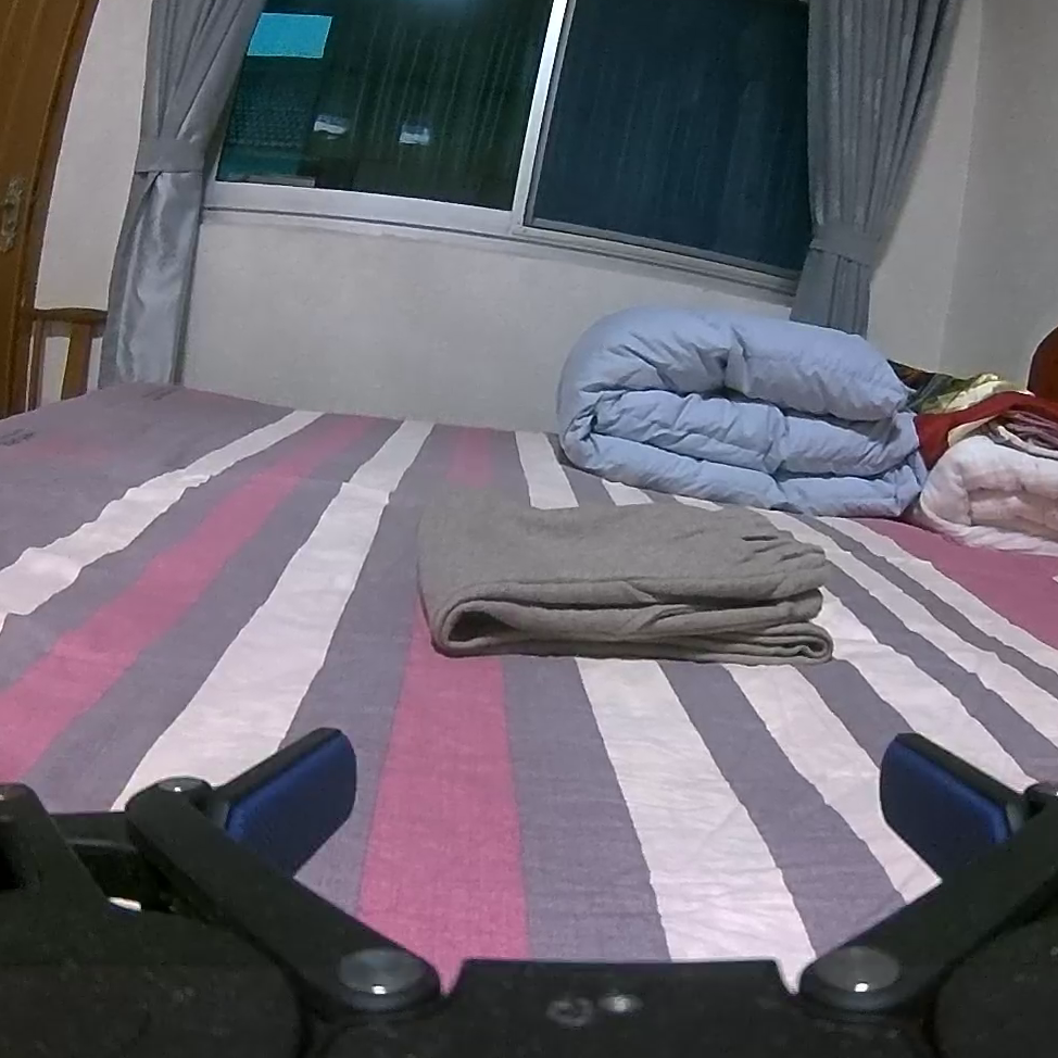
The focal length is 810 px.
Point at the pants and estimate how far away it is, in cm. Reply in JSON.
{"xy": [625, 588], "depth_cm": 50.1}
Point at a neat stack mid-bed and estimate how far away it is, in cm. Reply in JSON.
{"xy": [97, 633], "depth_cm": 38.8}
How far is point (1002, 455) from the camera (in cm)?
113.5
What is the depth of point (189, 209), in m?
1.573
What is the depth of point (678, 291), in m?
2.005
